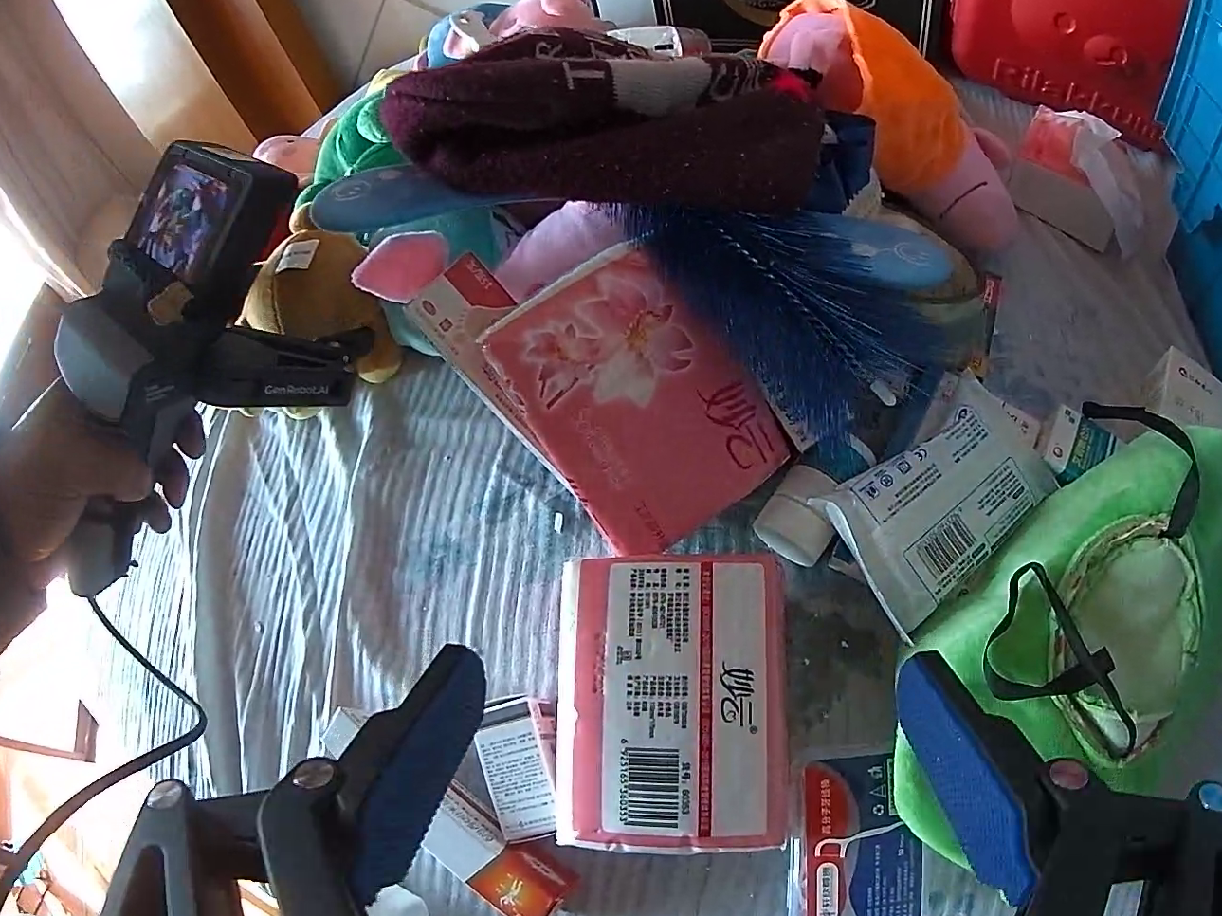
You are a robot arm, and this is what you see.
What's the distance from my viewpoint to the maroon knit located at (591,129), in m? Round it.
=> approx. 0.18 m
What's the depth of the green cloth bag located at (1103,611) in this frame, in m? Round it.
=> approx. 0.18 m
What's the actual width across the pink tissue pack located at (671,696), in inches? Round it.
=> approx. 3 in
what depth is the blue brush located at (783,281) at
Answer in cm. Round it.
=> approx. 20 cm
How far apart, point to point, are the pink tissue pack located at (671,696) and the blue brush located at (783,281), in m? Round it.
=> approx. 0.15 m
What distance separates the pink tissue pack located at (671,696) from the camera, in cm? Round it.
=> approx. 20 cm
